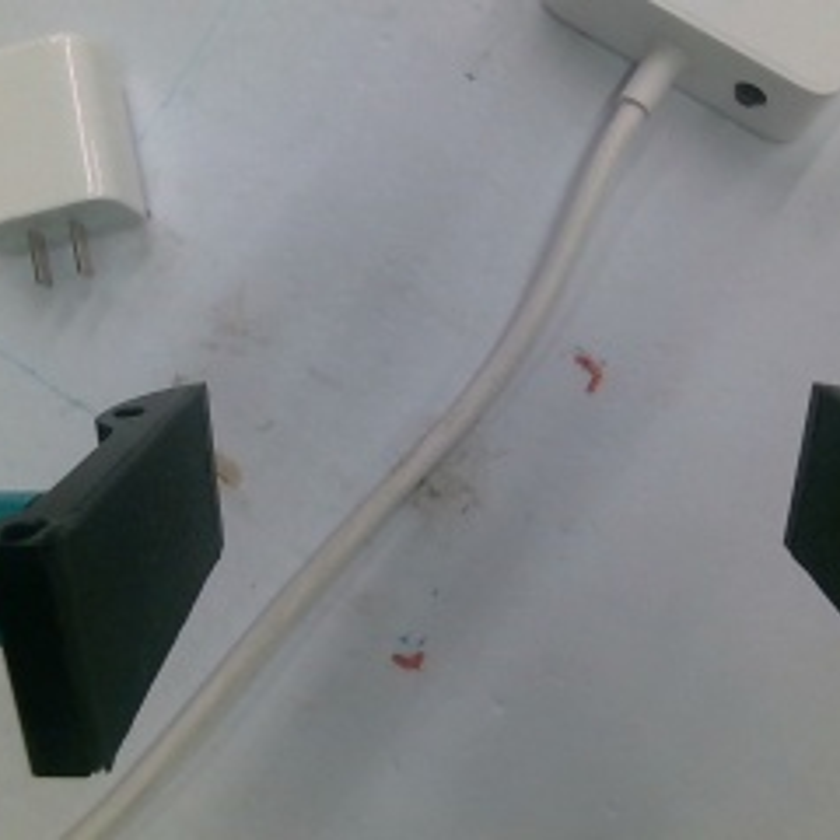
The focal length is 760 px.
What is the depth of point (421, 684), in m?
0.214
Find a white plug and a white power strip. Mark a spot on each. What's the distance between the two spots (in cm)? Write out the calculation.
White plug: at (33, 110), depth ~ 20.6 cm
White power strip: at (778, 54), depth ~ 18.6 cm
Offset across the image ~ 19.5 cm
Depth offset = 20.6 - 18.6 = 2.0 cm
Straight-line distance = sqrt(offset across the image**2 + depth offset**2) = sqrt(19.5**2 + 2.0**2) = 19.6 cm
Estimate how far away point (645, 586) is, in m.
0.210
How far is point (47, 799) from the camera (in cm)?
22.3
